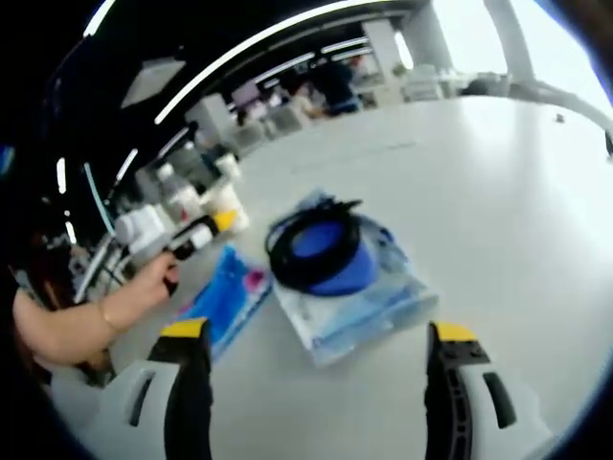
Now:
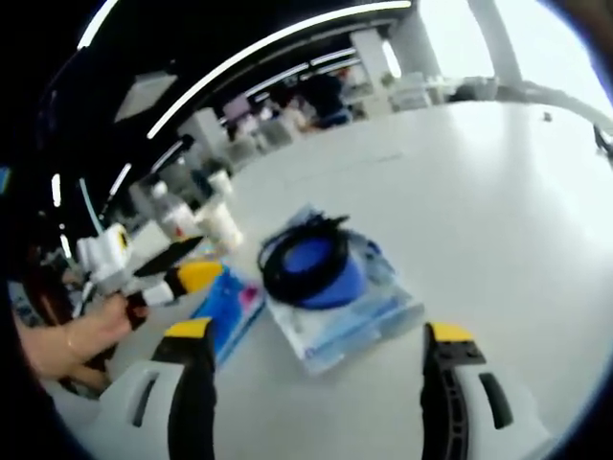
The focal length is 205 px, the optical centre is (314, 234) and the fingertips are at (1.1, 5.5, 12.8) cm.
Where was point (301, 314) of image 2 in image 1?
[309, 301]
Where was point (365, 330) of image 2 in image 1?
[376, 320]
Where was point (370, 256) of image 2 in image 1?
[382, 243]
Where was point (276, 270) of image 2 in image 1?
[283, 254]
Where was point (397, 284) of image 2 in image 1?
[410, 273]
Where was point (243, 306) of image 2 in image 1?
[248, 290]
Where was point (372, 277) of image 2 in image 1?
[384, 264]
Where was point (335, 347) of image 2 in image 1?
[345, 336]
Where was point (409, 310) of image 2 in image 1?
[422, 300]
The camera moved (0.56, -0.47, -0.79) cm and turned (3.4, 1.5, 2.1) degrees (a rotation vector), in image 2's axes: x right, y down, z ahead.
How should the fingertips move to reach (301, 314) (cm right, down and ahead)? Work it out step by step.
Match in image 1: (309, 301)
Lens distortion: small
Corrected for the turn = (309, 301) rotated by (-3.4, -1.5, -2.1) degrees = (306, 315)
Shift in x = 306 - 301 = 5 px, too small to triangulate
Depth by eye ~ 18.3 cm
Right of the camera ~ -1.3 cm
Down from the camera ~ 7.6 cm
Offset = (right, down, depth) - fingertips = (-1.3, 7.6, 18.3) - (1.1, 5.5, 12.8) = (-2.4, 2.1, 5.5) cm
Between the fingers? no
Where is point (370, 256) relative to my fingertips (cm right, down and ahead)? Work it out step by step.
Match in image 1: (382, 243)
Lens distortion: small
Corrected for the turn = (382, 243) rotated by (-3.4, -1.5, -2.1) degrees = (377, 253)
Shift in x = 377 - 370 = 7 px, too small to triangulate
Depth by eye ~ 20.5 cm
Right of the camera = (x - centre x) * depth / focal length = (370 - 314) * 20.5 / 205 = 5.6 cm
Down from the camera = (y - centre y) * depth / focal length = (256 - 234) * 20.5 / 205 = 2.2 cm
Offset = (right, down, depth) - fingertips = (5.6, 2.2, 20.5) - (1.1, 5.5, 12.8) = (4.5, -3.3, 7.7) cm
Between the fingers? no
